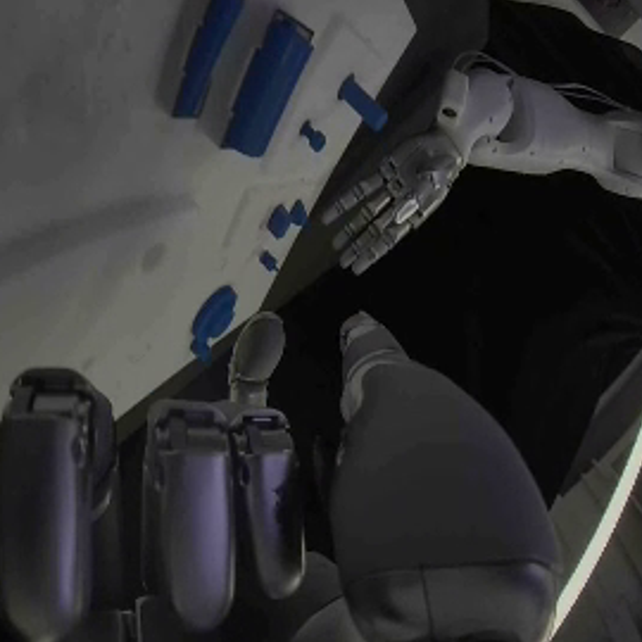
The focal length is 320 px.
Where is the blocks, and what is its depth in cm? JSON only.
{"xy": [272, 72], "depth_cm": 13.3}
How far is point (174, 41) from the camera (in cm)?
10.1
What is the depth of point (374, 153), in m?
0.441
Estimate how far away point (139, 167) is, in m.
0.135
